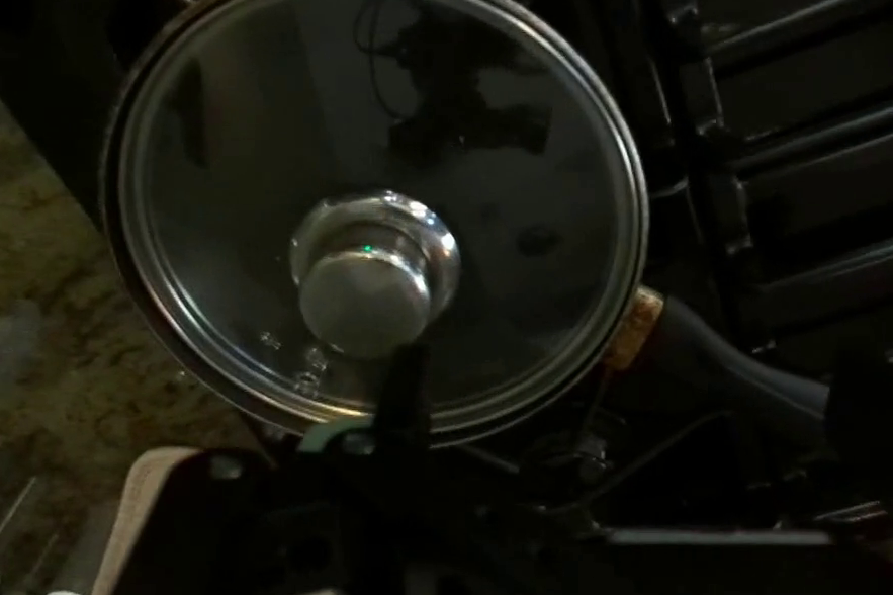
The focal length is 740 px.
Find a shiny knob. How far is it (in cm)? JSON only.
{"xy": [375, 251], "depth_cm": 24.5}
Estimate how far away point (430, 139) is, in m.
0.255
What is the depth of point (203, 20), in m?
0.236
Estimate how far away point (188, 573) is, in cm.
8.7
